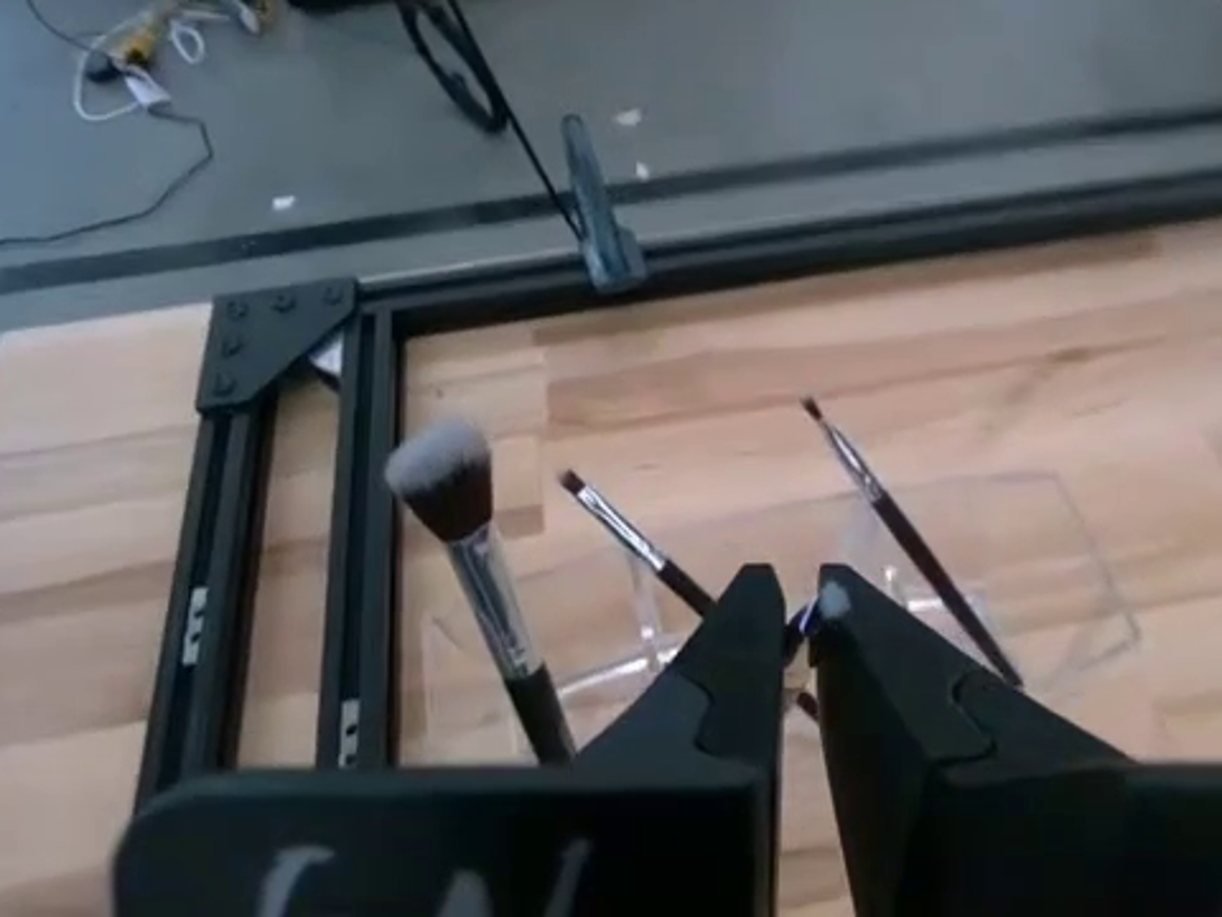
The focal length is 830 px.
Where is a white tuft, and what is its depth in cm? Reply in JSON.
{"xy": [434, 449], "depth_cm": 19.2}
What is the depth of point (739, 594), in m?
0.095
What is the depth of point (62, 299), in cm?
155.4
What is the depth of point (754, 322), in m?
0.366
